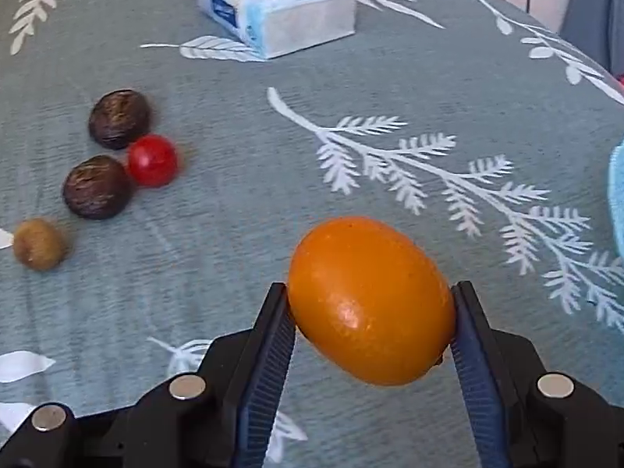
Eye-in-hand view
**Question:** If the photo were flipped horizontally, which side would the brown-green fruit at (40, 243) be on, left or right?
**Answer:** right

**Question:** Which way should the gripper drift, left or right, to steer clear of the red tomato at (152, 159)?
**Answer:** right

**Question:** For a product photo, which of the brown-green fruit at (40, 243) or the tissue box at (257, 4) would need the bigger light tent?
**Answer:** the tissue box

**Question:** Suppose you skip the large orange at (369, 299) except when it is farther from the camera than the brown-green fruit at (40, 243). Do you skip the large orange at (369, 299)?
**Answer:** yes

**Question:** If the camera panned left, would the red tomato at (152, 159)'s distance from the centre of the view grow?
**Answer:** no

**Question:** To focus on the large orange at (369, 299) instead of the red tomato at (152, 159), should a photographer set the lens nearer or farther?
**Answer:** nearer

